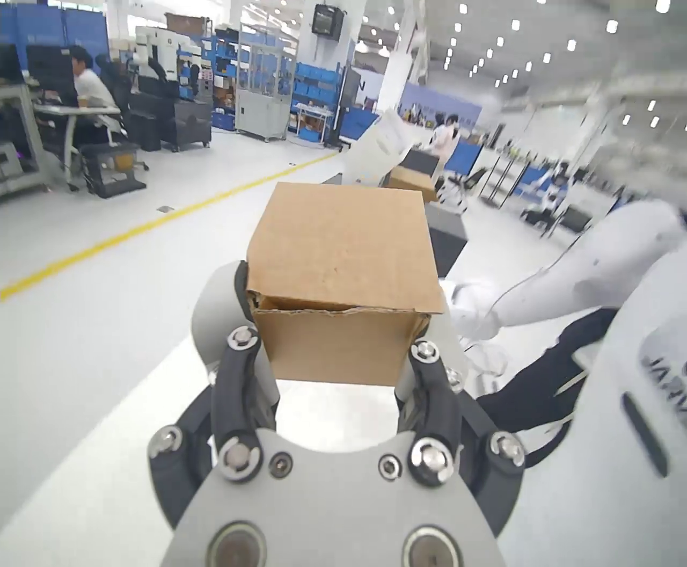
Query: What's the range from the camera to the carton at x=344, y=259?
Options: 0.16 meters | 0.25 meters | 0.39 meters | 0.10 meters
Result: 0.10 meters
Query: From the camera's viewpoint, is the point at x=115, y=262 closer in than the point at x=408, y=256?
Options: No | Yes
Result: No
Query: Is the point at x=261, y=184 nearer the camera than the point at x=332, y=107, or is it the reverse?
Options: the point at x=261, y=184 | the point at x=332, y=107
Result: the point at x=261, y=184
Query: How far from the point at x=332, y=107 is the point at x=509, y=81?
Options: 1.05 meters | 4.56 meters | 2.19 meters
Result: 4.56 meters
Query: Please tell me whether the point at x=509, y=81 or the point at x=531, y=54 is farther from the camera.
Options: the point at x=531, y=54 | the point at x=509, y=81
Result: the point at x=509, y=81
